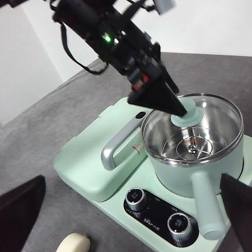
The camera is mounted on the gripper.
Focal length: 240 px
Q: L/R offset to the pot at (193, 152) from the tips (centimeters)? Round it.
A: 10 cm to the right.
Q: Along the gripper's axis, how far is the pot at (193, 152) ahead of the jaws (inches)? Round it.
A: That'd be 9 in.
